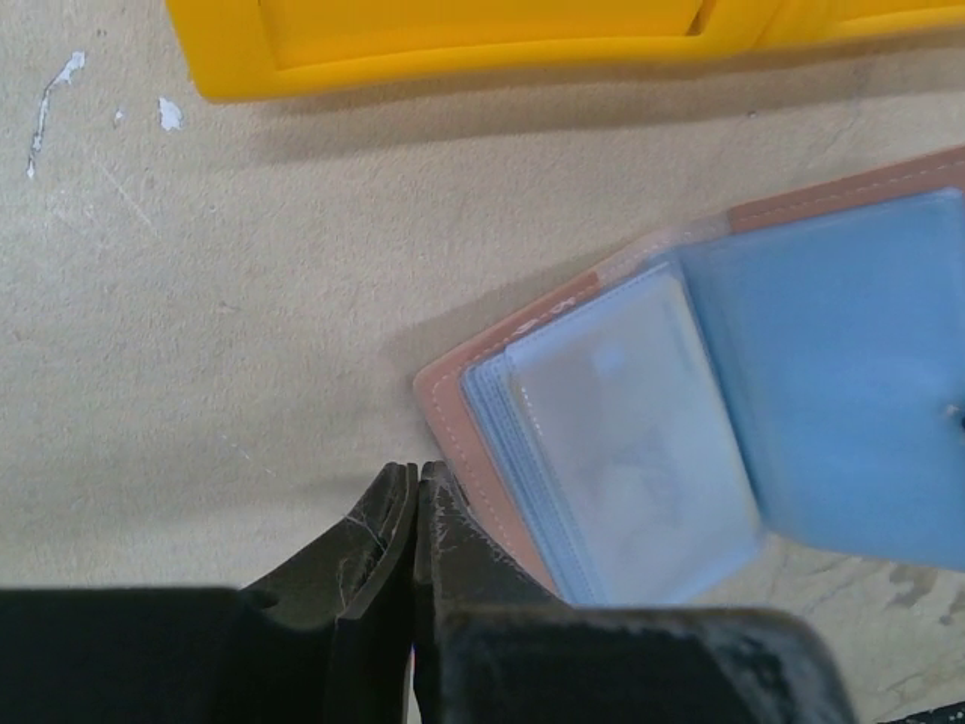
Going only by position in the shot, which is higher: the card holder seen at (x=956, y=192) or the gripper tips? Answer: The card holder seen at (x=956, y=192).
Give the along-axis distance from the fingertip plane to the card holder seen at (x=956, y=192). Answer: 1.4 in.
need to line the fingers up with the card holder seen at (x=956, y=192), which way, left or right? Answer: Right.
